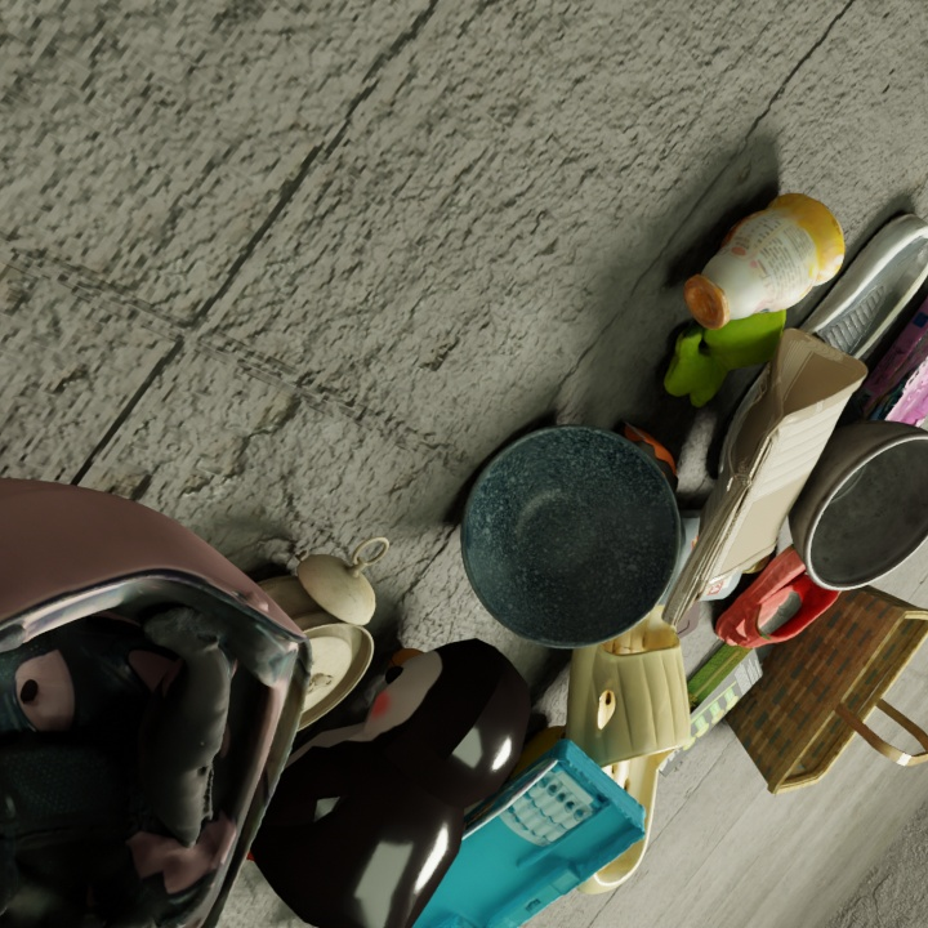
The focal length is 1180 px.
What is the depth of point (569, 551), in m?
0.715
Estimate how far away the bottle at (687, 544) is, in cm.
94.9
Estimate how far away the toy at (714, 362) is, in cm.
79.9
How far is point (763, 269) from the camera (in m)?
0.708
